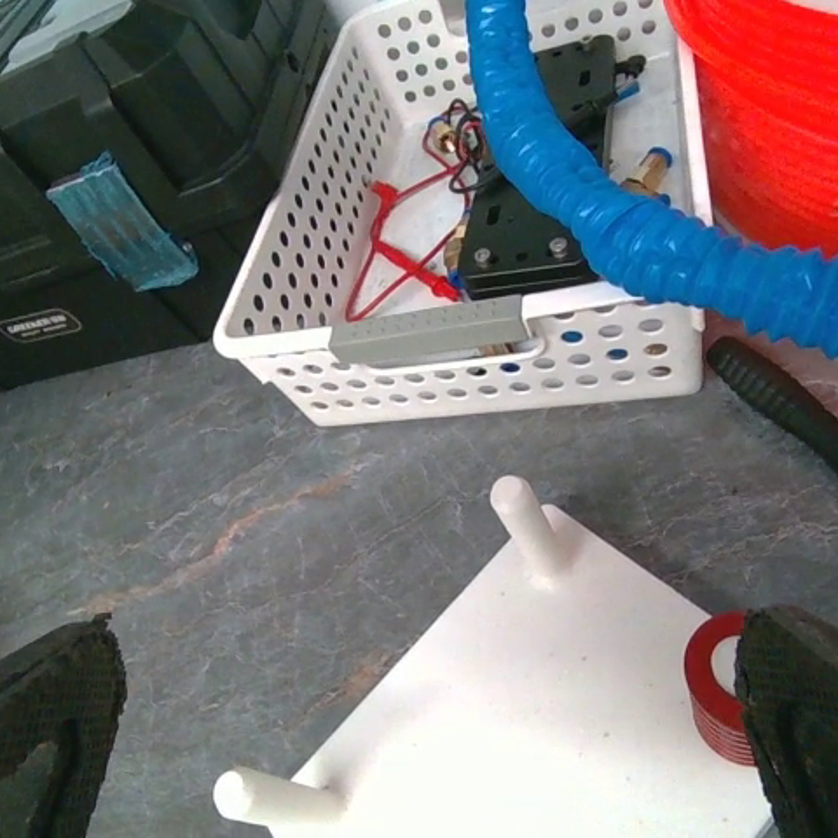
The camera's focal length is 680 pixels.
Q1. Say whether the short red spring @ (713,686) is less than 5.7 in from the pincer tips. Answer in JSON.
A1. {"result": true}

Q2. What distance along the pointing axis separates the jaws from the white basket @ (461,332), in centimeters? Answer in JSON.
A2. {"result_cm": 16.6}

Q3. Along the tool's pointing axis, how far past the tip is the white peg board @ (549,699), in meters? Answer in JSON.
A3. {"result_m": 0.092}

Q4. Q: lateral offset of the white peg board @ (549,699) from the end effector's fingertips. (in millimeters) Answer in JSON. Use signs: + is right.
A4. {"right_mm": 47}

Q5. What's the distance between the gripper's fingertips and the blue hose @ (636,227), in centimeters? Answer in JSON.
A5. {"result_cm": 15.9}

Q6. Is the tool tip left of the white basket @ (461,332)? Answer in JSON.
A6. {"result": true}

